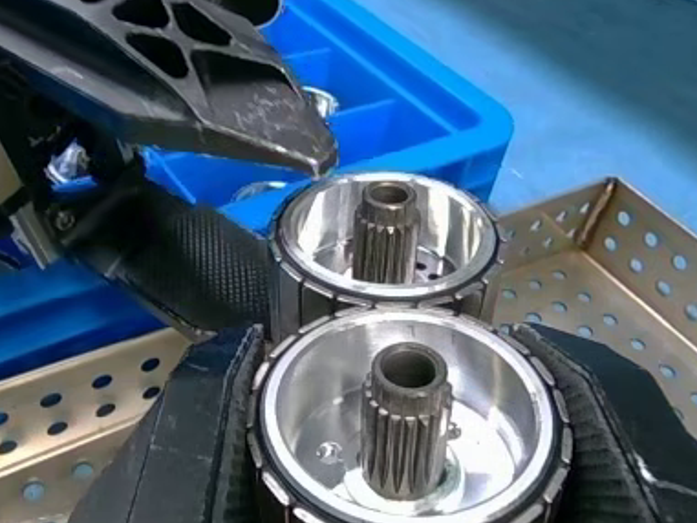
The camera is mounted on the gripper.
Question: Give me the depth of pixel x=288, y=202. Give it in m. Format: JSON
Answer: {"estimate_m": 0.096}

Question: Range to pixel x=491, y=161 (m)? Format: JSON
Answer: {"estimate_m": 0.276}

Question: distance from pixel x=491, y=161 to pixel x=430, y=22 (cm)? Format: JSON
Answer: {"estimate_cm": 23.7}

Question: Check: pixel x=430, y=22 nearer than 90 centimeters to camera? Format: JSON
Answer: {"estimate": true}

